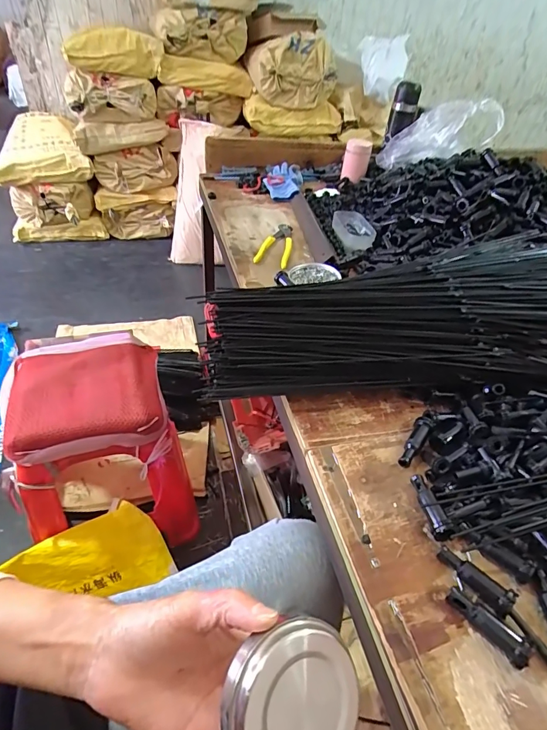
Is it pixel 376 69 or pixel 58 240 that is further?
pixel 58 240

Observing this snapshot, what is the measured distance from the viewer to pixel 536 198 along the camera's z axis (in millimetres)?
763

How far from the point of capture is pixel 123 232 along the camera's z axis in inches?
85.45

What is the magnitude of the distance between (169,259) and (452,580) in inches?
77.52

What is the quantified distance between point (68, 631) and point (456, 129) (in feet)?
3.687

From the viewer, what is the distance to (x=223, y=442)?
132.9 cm

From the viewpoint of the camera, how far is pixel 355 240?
799 mm

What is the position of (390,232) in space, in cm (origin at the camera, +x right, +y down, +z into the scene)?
(22.9, -25.8, 81.1)

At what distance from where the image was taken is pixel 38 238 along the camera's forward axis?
2.074 meters

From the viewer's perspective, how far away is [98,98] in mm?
1870

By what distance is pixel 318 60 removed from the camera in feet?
5.874

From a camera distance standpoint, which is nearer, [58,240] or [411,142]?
[411,142]

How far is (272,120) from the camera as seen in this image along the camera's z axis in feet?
6.228

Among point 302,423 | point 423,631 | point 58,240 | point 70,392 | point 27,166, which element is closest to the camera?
point 423,631

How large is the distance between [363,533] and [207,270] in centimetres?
101.0

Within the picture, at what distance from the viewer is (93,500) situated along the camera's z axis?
1.122 meters

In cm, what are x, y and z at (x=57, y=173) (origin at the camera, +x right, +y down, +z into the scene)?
(-97.4, -86.1, 187.6)

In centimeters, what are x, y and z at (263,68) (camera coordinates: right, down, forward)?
(-4.2, -127.7, 179.1)

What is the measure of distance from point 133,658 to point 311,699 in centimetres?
11.0

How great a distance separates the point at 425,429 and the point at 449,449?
0.033 m

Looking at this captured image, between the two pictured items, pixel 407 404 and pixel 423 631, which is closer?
pixel 423 631

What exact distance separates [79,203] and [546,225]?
1.966 m

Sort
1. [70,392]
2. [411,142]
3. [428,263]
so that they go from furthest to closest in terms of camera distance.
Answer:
1. [411,142]
2. [70,392]
3. [428,263]
